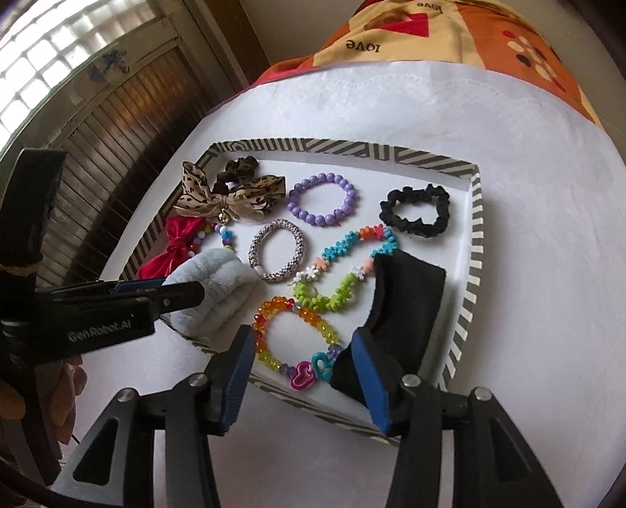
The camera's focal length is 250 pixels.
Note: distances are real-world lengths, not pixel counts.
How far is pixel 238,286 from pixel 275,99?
11 in
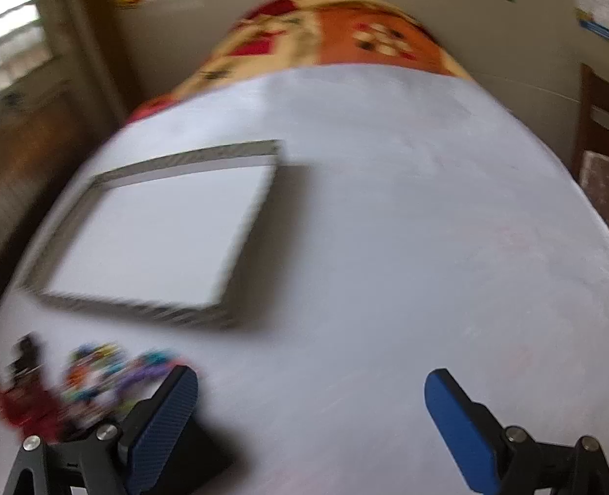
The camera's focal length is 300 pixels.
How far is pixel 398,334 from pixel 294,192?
7 in
